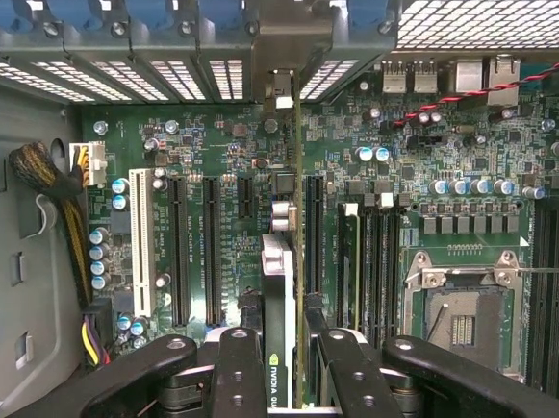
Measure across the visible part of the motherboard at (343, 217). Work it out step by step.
Physical span ≈ 27.8 cm
Endpoints: (88, 199), (537, 232)
Apparent span = sqrt((537 - 88)^2 + (232 - 199)^2) = 450 px
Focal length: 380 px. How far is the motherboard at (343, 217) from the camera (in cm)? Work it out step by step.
Distance = focal length * physical span / apparent span = 380 * 27.8 / 450 = 23.5 cm
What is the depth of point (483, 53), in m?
0.192
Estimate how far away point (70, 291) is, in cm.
21.8
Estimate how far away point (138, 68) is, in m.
0.138
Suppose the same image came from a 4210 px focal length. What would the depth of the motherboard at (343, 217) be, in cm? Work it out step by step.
Distance = focal length * physical span / apparent span = 4210 * 27.8 / 450 = 260.1 cm
